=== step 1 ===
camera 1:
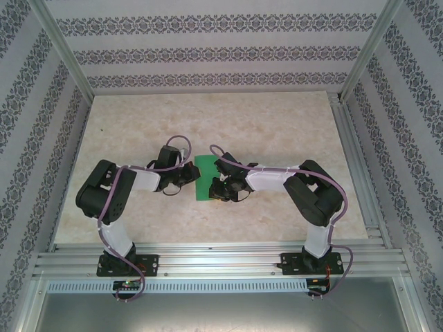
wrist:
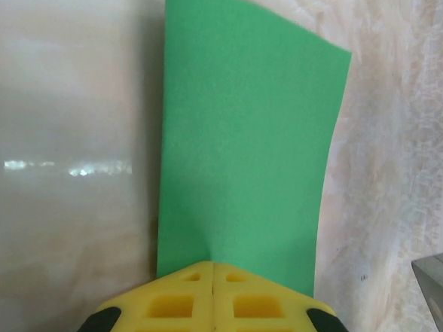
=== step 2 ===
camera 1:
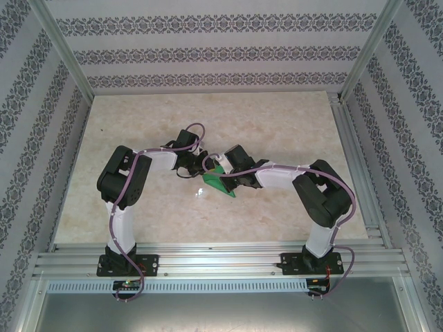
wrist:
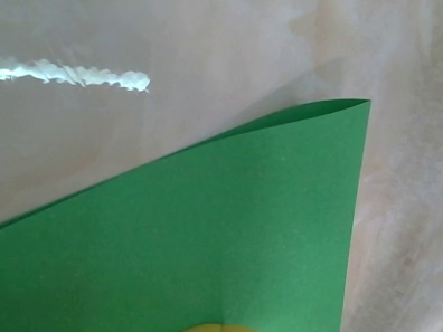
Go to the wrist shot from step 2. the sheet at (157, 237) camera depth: 71 millimetres
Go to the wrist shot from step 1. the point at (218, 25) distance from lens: 87 millimetres
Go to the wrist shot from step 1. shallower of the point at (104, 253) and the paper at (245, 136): the point at (104, 253)
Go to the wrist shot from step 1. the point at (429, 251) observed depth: 373 millimetres
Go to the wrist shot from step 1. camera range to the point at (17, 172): 57 millimetres
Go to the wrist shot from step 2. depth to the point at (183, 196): 72 millimetres
